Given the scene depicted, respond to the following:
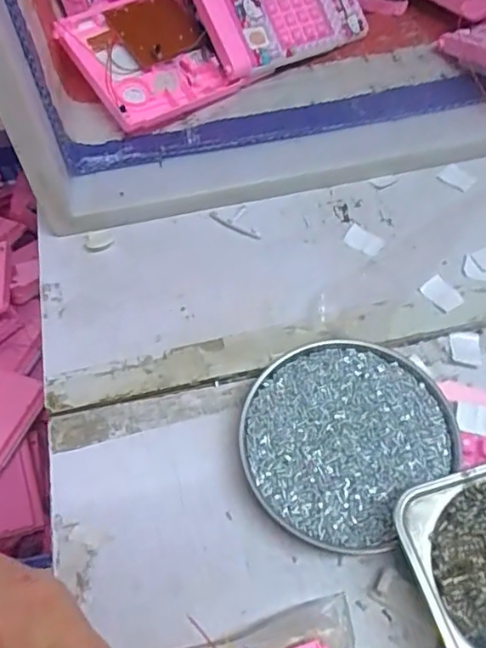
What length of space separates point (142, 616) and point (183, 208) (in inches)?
12.12

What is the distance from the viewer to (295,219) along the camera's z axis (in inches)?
19.66

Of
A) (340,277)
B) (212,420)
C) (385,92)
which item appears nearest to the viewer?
(212,420)

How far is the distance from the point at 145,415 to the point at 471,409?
225 mm

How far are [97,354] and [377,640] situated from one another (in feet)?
0.852

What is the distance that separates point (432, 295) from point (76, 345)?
27.1 centimetres

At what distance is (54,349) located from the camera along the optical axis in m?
0.442

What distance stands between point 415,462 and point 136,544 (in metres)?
0.183

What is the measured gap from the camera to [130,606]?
1.194 feet

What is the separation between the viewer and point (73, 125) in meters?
0.551

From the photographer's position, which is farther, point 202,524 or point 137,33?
point 137,33

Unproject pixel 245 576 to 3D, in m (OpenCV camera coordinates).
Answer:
(0.001, 0.153, 0.371)

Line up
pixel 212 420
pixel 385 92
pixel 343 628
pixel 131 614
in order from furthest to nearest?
pixel 385 92 → pixel 212 420 → pixel 131 614 → pixel 343 628

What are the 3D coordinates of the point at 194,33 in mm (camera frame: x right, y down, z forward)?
(-45, -272, 546)

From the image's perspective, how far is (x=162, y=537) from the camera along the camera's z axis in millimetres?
385

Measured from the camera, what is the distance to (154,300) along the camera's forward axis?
465mm

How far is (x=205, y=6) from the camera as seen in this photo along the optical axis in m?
0.526

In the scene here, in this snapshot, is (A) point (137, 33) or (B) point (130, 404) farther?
(A) point (137, 33)

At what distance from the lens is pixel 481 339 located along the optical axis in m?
0.440

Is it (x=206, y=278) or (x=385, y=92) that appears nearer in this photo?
(x=206, y=278)

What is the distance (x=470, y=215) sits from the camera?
492 millimetres

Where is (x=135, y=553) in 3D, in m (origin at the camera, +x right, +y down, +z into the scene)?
(-0.068, 0.144, 0.380)

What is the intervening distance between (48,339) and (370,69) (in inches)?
15.48
